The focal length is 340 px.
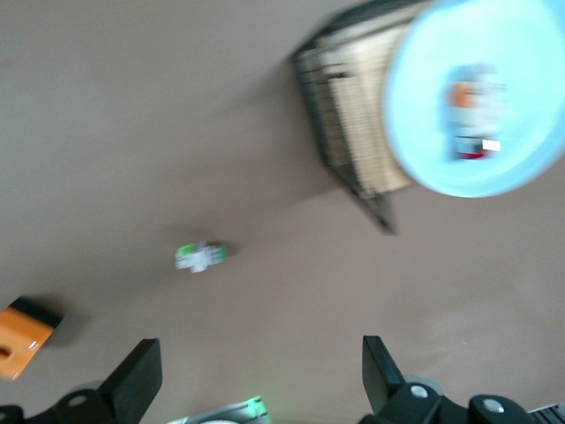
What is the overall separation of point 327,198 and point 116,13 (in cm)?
35.3

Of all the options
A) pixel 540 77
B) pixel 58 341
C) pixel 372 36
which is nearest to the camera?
pixel 372 36

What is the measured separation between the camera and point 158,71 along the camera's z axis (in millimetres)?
426

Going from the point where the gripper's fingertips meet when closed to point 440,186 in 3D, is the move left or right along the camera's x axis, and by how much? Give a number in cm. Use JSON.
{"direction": "right", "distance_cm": 15.8}

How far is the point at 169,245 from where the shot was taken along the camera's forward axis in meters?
0.512

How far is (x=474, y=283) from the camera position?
58.6 cm

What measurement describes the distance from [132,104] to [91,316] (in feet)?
1.125

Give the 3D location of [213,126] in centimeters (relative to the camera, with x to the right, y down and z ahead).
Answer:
(-9.6, -11.9, 45.6)

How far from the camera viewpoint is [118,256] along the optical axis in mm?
511

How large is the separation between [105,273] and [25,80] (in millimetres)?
277

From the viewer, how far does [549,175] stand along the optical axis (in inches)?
20.66

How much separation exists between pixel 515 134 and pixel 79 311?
632 millimetres

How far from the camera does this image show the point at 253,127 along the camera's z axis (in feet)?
1.512

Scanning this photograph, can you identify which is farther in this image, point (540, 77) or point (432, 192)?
point (432, 192)

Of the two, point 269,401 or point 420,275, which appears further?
point 269,401

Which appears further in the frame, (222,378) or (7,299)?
(222,378)

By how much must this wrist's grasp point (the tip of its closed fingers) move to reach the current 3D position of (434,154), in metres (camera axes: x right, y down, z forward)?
(0.153, -0.121, 0.160)

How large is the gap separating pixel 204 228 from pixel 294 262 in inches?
5.87

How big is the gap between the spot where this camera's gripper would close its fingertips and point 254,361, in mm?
486

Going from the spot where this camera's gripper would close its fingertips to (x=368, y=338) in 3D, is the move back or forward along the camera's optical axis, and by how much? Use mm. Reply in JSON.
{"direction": "back", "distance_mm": 21}

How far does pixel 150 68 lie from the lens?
424 millimetres

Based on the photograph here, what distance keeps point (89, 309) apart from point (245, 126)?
1.250 feet

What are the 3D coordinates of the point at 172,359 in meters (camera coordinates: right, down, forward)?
(-0.195, 0.248, 0.589)

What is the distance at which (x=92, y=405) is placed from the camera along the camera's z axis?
0.100 meters

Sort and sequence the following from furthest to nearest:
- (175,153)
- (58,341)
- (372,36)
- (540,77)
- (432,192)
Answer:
(58,341), (432,192), (175,153), (540,77), (372,36)

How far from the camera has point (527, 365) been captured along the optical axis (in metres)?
0.669

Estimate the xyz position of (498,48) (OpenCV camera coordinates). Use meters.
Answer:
(0.189, -0.149, 0.301)
